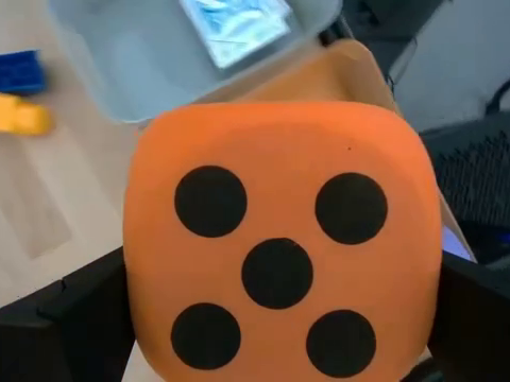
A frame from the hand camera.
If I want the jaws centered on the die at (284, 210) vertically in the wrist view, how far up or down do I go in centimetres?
Up: 2.5cm.
